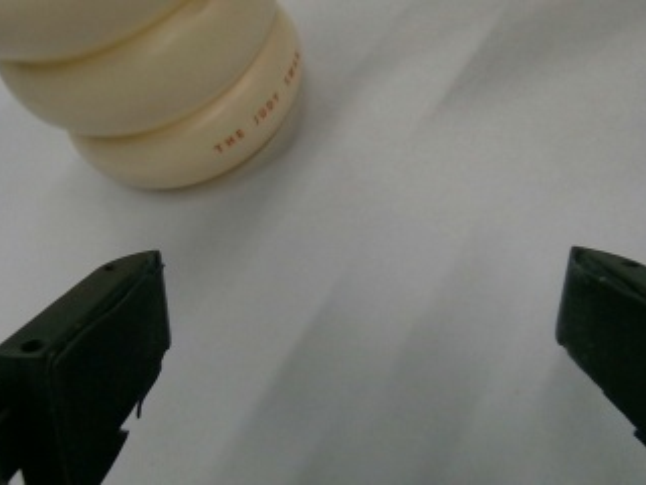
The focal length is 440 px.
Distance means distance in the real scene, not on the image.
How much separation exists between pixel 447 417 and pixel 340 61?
15.1 cm

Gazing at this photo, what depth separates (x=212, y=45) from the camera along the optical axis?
13.2 cm

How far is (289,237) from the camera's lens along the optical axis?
0.524ft

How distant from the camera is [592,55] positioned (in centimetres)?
16.5

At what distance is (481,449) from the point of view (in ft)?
0.382

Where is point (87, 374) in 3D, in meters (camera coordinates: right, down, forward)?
(-0.033, 0.019, 0.061)

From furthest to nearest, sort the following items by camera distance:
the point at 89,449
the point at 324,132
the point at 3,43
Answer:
the point at 324,132, the point at 3,43, the point at 89,449

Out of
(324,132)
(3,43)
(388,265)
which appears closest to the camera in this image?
(3,43)

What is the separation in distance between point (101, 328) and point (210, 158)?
10.5 centimetres

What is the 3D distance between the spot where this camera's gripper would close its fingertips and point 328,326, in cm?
3.5

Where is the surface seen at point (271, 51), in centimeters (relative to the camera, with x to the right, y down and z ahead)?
(-1.9, -6.9, 15.8)

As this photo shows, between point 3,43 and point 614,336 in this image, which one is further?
point 3,43

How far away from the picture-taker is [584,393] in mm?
117

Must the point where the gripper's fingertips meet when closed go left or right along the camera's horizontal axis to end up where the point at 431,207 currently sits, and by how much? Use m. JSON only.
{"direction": "right", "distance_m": 0.029}

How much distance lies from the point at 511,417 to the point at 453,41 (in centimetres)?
14.8

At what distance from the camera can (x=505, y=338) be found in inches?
5.02

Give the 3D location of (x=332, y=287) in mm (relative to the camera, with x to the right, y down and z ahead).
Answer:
(3, 15, 147)

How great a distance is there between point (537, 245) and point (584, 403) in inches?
1.84

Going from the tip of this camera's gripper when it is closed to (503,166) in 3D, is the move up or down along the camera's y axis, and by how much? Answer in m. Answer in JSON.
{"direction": "up", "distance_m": 0.034}

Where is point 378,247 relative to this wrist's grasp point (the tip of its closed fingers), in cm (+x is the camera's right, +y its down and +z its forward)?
(1.1, -0.6, 3.6)

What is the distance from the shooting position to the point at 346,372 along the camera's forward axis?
0.134 m

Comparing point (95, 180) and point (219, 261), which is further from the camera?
point (95, 180)

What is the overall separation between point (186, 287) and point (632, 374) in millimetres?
134

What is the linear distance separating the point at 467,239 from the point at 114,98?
4.65 inches

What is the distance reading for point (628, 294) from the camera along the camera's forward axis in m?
0.074

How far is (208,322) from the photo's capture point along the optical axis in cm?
15.2
